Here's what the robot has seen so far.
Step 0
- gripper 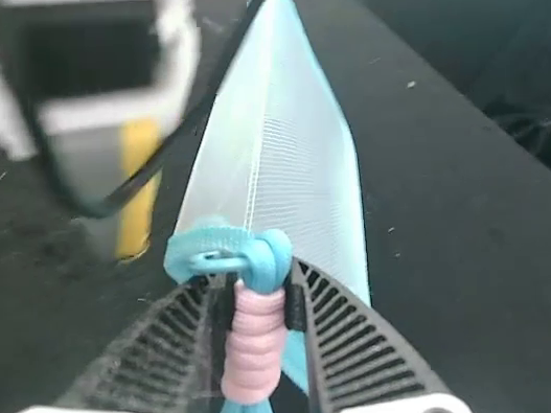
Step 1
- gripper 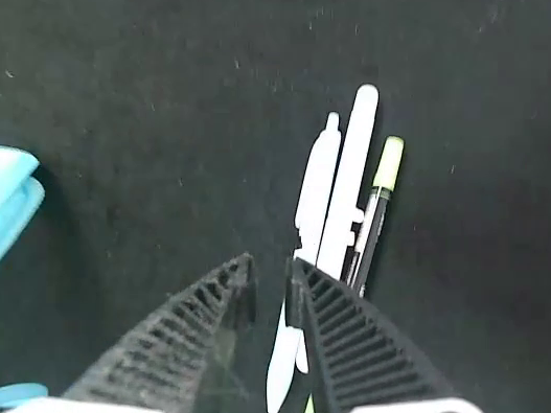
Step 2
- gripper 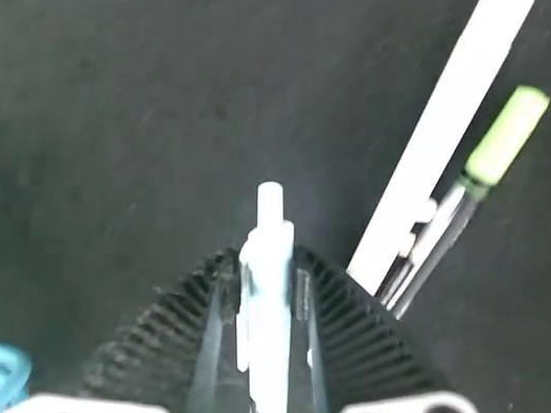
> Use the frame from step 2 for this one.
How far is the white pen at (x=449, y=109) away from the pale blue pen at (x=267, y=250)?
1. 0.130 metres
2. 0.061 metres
2.
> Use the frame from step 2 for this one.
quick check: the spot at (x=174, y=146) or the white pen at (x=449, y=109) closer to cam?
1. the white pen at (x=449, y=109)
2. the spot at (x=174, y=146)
1.
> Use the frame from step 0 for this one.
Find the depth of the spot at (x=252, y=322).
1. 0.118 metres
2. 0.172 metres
1.
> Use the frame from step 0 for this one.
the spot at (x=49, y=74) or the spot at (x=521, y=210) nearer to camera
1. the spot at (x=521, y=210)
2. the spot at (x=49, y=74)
2.
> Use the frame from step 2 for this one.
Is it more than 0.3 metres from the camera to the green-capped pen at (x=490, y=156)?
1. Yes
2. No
2.
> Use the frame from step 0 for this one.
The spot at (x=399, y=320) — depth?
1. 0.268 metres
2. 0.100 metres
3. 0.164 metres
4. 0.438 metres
1.
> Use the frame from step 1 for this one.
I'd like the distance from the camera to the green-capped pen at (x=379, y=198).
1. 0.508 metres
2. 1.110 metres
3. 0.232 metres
3.
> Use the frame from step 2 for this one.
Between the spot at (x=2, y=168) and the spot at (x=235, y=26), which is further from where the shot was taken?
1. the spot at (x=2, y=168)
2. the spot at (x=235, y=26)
1.
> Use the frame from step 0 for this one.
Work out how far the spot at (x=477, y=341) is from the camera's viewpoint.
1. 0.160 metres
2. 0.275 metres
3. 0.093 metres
2.
